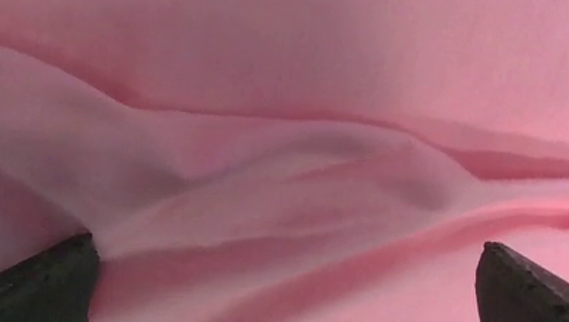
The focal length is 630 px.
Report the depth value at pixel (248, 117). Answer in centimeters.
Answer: 14.6
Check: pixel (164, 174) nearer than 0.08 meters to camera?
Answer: Nope.
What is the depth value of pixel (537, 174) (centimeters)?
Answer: 18.5
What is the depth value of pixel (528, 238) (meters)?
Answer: 0.196
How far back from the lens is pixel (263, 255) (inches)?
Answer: 6.4
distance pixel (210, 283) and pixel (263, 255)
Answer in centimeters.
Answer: 1.5
